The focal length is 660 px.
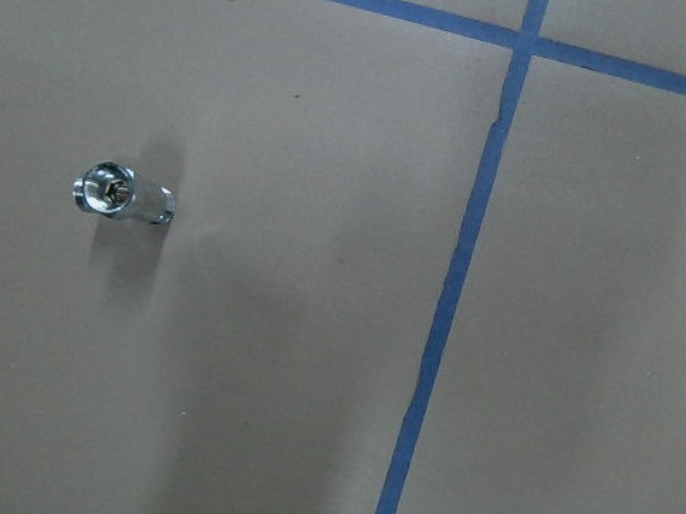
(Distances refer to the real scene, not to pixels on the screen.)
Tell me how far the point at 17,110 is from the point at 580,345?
13.04 inches

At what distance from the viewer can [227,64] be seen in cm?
36.5

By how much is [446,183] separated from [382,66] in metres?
0.072

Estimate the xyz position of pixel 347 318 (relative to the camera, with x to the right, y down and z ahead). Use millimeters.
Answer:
(2, 33, 348)

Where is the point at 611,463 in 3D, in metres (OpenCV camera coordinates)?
(0.138, 0.107, 0.328)

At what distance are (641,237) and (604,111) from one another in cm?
6.9

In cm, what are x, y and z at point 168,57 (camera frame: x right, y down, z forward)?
(-9.5, -10.9, 36.9)

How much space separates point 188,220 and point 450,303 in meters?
0.148

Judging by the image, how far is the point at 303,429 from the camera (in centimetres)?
34.7

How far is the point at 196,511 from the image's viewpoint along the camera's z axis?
13.81 inches

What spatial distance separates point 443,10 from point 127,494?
0.310 m

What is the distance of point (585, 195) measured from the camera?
0.338m

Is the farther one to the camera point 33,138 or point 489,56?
point 33,138

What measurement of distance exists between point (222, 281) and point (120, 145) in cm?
9.4

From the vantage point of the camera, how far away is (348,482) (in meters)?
0.343

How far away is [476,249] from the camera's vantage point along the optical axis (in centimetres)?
34.3

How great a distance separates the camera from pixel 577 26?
345mm

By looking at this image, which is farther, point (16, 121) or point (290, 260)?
point (16, 121)

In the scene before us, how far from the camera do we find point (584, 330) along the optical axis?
334mm

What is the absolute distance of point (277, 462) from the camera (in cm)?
34.8

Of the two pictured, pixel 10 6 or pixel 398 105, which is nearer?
pixel 398 105
